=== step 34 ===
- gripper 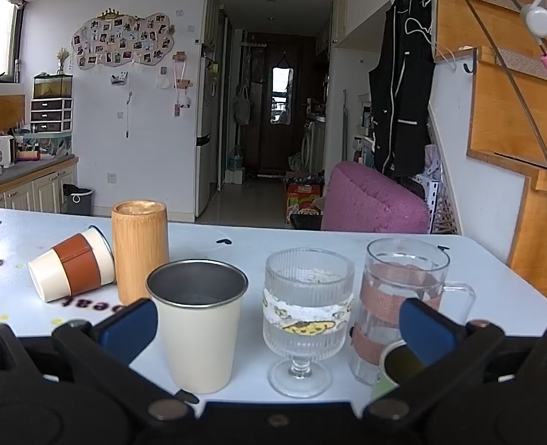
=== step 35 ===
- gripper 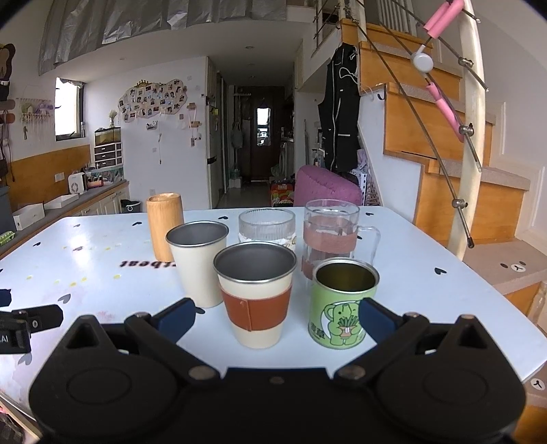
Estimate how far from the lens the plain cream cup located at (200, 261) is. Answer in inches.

11.8 inches from the camera.

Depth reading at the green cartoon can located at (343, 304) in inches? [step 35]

Depth: 9.6 inches.

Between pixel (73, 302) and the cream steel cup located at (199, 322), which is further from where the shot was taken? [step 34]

The more distant is pixel (73, 302).

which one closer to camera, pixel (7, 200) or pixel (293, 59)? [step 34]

The closer one is pixel (7, 200).

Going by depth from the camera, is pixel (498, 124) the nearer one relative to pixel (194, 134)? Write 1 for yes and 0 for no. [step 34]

1

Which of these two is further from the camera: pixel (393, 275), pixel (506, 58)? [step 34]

Pixel (506, 58) is farther.

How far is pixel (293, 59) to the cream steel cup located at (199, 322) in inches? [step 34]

Approximately 184.6 inches.

